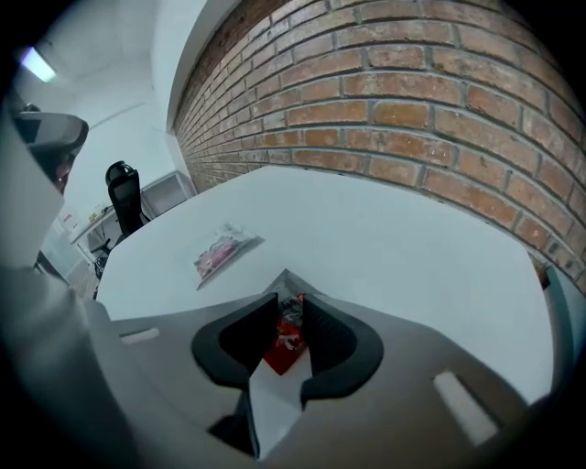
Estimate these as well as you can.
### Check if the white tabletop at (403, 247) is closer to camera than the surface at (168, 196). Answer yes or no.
Yes

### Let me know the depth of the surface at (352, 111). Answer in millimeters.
Its depth is about 222 mm.

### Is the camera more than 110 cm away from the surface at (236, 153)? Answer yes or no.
No

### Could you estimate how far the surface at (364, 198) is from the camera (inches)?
About 9.0 in from the camera.

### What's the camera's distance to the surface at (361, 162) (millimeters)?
Looks like 279 mm.

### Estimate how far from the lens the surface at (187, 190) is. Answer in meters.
Maybe 2.144 m.

